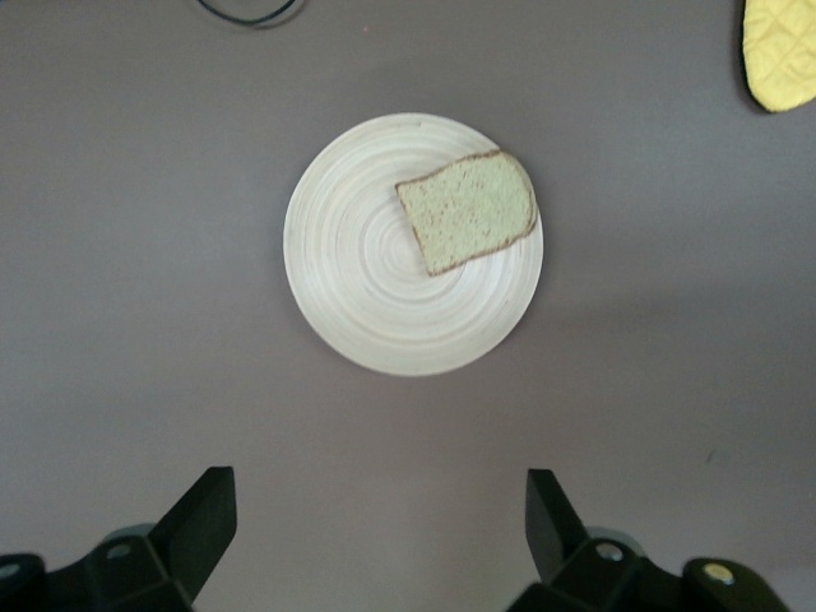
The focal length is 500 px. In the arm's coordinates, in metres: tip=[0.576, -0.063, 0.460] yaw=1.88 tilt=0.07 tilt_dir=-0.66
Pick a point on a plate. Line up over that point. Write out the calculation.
Plate: pixel (403, 321)
Where the gripper would land: (426, 314)
Error right in the image ≈ -0.028 m
Error up in the image ≈ -0.008 m
Image right, in the arm's axes = (cos(yaw), sin(yaw)) = (cos(1.88), sin(1.88)) = (-0.304, 0.953)
Image up, in the arm's axes = (-sin(yaw), cos(yaw)) = (-0.953, -0.304)
Move = error right · image right + error up · image up = -0.028 · (-0.304, 0.953) + (-0.008) · (-0.953, -0.304) = (0.016, -0.024) m
New position = tip + move = (0.576, -0.063) + (0.016, -0.024) = (0.592, -0.087) m
Distance to move = √(0.016² + (-0.024)²) = 0.029 m
Lined up to begin with (within 0.02 m)? 0.029 ≥ 0.02, so no
